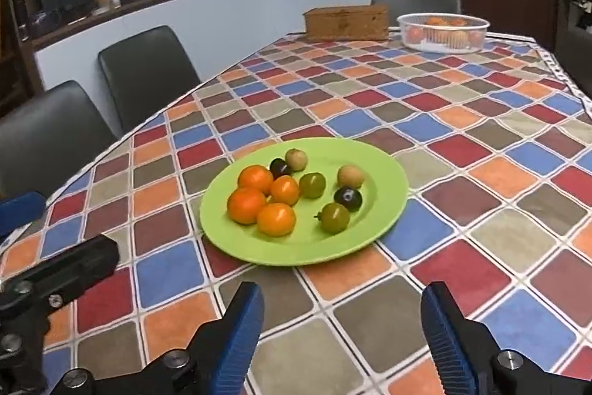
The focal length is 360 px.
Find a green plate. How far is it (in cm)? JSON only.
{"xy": [384, 191], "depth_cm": 37.8}
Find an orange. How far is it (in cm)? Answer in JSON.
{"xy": [276, 220], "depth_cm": 33.2}
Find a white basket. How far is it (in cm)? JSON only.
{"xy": [466, 37], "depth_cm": 87.3}
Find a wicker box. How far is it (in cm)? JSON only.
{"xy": [367, 21], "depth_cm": 100.8}
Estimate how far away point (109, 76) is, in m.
0.955
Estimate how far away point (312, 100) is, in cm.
64.6
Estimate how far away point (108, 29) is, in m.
0.968
